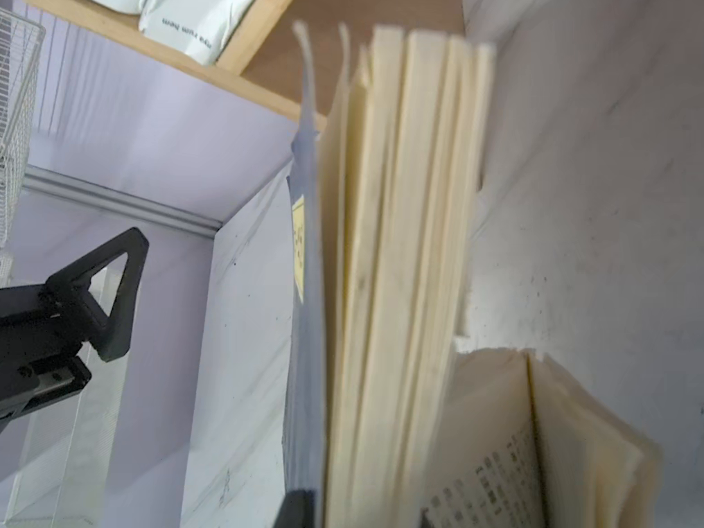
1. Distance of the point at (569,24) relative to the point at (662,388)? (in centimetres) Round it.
approximately 23 cm
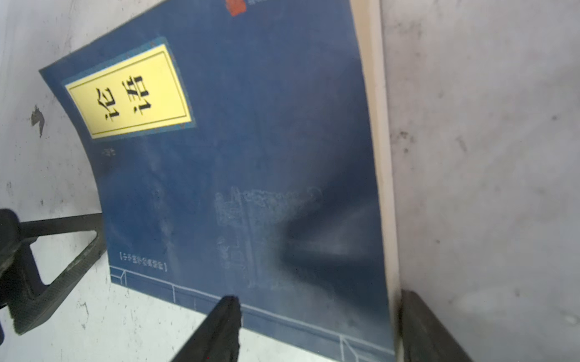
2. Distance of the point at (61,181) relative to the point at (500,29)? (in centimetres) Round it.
approximately 32 cm
